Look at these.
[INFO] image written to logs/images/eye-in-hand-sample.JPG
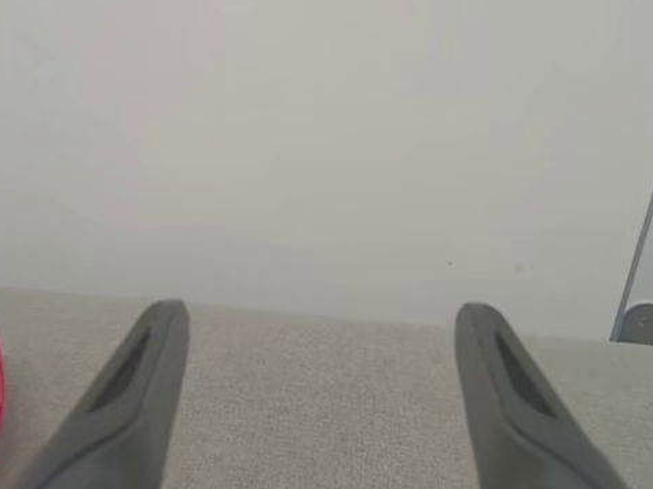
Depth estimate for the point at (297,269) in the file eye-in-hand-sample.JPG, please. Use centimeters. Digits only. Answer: 65.3
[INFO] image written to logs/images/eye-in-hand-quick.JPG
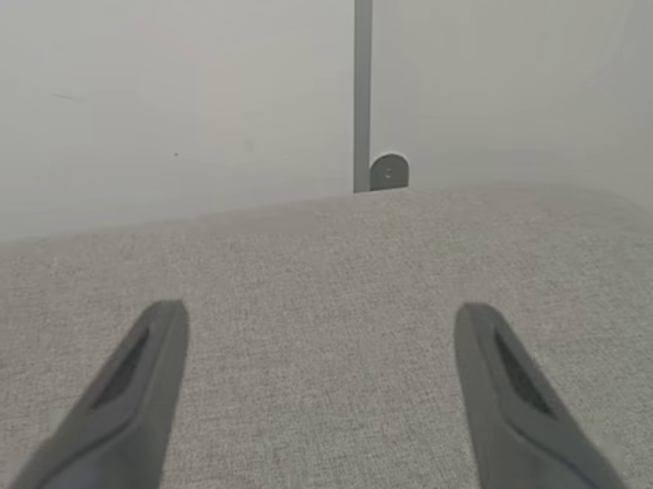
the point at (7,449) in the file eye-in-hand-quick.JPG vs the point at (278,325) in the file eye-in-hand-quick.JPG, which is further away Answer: point at (278,325) in the file eye-in-hand-quick.JPG
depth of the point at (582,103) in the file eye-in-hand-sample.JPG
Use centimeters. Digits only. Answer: 55.9
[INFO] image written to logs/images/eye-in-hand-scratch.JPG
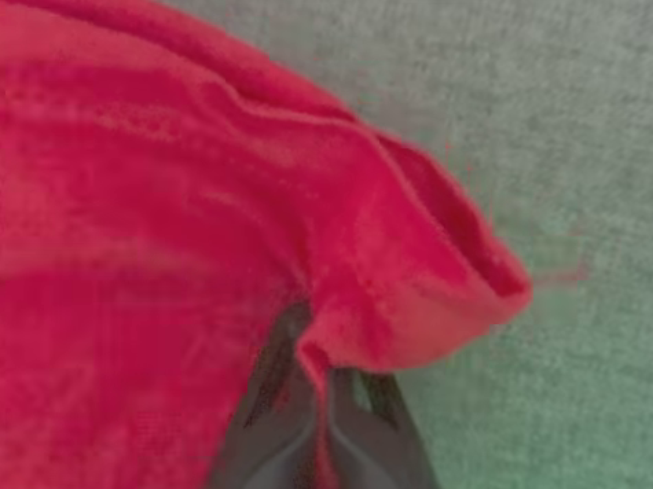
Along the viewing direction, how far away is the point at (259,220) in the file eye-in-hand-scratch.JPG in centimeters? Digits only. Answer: 10.2
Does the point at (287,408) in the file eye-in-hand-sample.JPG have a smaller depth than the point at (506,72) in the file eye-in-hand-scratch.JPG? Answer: No
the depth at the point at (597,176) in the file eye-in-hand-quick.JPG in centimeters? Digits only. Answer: 74.3
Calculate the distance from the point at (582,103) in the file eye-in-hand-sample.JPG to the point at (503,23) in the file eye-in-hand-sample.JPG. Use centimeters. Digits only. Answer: 9.5
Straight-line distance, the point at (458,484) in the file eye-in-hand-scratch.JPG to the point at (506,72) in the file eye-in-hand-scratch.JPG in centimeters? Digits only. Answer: 6.6
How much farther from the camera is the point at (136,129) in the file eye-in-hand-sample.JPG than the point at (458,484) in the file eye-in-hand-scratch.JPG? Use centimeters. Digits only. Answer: 48.8
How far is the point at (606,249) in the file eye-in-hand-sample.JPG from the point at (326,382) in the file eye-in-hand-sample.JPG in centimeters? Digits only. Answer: 34.9
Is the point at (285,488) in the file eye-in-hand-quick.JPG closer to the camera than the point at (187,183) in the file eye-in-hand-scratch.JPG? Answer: No
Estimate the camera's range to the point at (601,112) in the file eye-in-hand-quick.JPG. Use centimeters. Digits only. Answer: 69.6
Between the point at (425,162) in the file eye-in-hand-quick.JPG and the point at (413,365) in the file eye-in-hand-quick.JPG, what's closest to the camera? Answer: point at (413,365) in the file eye-in-hand-quick.JPG
